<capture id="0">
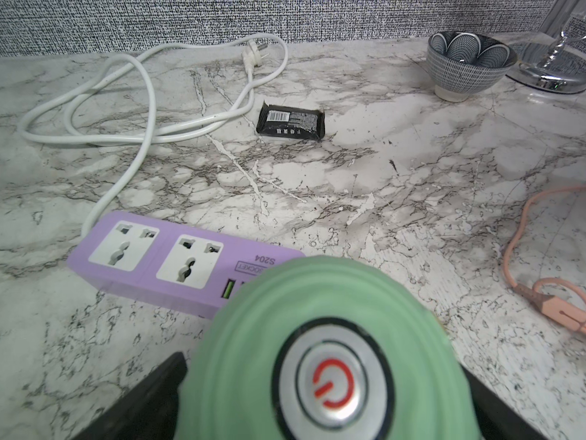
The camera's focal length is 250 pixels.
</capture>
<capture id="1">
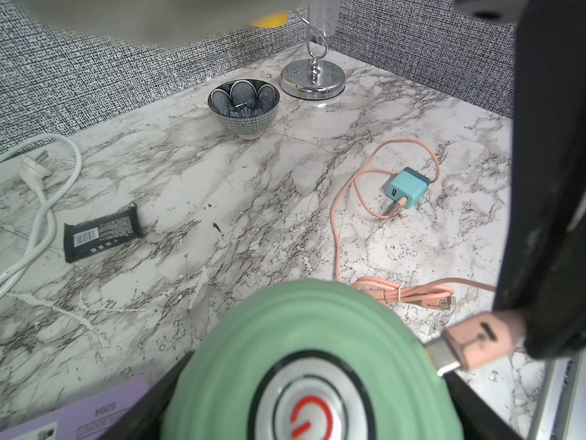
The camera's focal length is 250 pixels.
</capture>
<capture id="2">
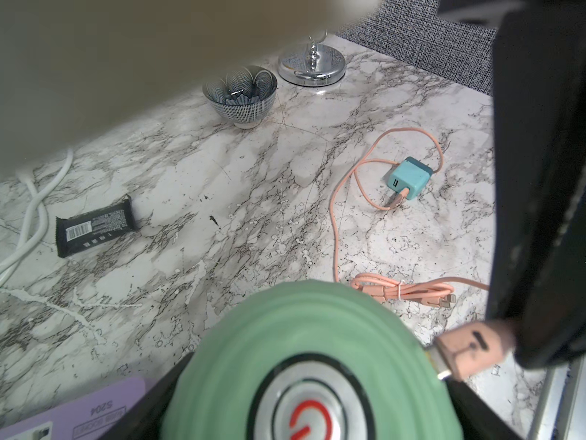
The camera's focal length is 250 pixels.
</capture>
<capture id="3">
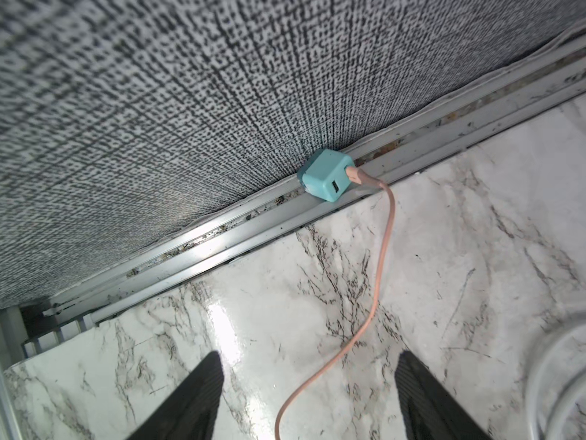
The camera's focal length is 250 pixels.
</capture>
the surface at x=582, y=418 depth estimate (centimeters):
18.0
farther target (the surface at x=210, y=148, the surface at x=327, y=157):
surface at x=327, y=157
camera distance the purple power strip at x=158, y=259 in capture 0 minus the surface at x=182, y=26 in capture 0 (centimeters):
-28.5
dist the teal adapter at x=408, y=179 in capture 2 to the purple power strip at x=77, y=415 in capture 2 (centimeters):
36.9
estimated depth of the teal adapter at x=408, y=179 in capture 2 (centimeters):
30.8
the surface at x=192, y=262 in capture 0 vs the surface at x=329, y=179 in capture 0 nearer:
surface at x=192, y=262 in capture 0
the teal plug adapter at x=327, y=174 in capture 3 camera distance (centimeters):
21.4
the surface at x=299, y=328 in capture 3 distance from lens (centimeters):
21.5
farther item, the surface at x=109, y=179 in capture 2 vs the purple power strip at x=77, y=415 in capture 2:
surface at x=109, y=179 in capture 2
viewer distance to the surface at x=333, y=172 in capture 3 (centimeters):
21.4
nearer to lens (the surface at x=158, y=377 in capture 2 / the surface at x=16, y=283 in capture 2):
surface at x=158, y=377 in capture 2
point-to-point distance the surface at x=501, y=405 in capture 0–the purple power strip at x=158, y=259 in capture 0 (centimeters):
17.6
